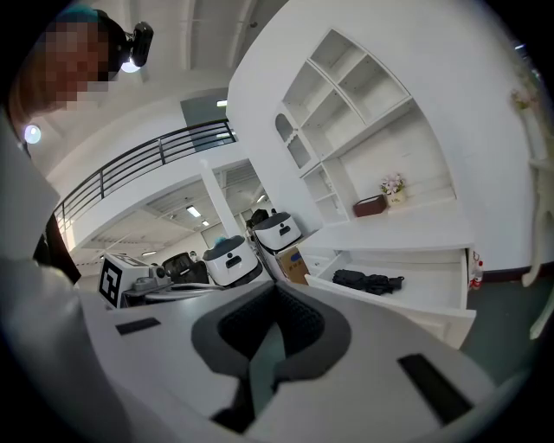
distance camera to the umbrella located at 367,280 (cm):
41.1
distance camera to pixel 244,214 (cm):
484.0
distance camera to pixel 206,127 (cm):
255.0
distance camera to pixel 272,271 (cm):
175.9
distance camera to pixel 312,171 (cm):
105.9
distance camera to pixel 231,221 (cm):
222.2
